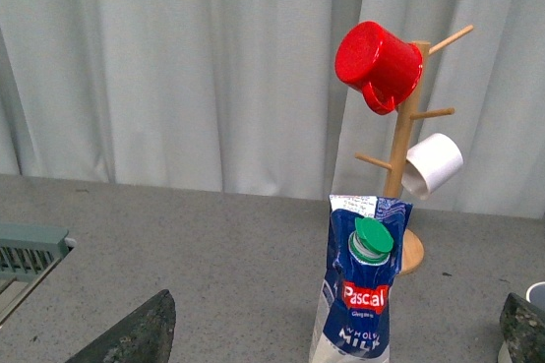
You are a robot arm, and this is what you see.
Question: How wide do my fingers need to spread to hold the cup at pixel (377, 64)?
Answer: 9.0 cm

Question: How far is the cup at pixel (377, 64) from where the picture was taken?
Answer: 39.2 cm

